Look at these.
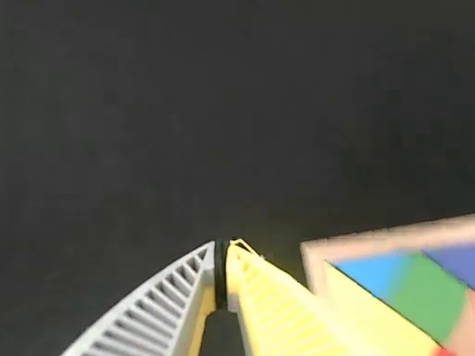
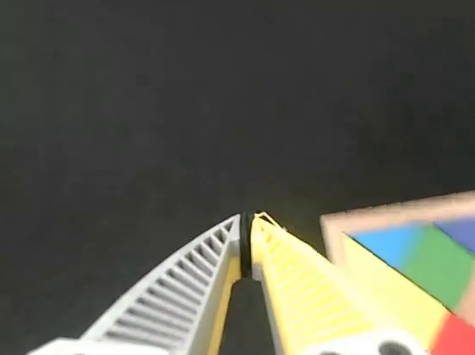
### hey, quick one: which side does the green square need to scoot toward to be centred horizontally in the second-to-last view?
left

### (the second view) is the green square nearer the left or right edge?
right

